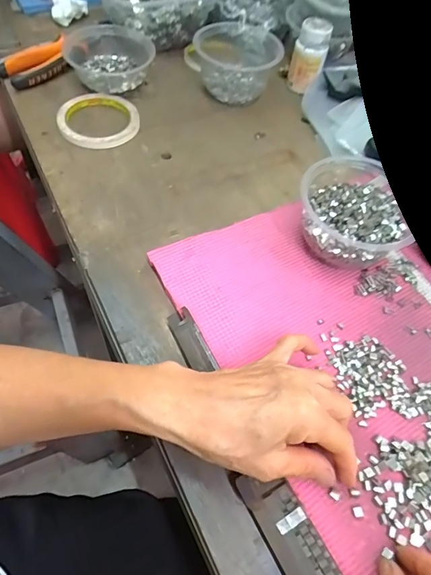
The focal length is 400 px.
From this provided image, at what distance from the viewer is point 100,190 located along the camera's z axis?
1.472ft

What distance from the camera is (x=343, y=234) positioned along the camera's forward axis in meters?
0.376

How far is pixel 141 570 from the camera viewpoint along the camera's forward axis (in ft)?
1.437

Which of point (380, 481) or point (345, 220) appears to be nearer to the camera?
point (380, 481)

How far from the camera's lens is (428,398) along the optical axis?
0.334 metres

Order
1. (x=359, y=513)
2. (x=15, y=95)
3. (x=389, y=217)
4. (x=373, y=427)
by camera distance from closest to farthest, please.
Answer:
1. (x=359, y=513)
2. (x=373, y=427)
3. (x=389, y=217)
4. (x=15, y=95)

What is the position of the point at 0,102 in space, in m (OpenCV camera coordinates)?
(-0.379, -0.327, 0.709)

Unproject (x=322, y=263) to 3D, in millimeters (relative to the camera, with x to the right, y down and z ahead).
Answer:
(108, -24, 408)

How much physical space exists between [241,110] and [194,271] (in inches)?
11.28

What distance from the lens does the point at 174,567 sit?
18.13 inches

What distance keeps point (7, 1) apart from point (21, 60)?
0.193 metres

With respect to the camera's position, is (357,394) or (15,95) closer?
(357,394)

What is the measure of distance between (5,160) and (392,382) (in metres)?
0.954

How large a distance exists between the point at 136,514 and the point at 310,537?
0.276m

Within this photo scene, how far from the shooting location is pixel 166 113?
0.538m

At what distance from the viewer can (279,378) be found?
0.264m

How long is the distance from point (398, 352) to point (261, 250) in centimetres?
15.8

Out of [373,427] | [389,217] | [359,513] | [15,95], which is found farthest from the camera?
[15,95]

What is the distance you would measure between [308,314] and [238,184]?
181 millimetres

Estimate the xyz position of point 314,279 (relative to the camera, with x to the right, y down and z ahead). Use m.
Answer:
(0.097, -0.008, 0.396)

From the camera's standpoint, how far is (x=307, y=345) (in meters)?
0.320

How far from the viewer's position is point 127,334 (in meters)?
0.354

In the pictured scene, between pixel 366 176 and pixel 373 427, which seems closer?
pixel 373 427
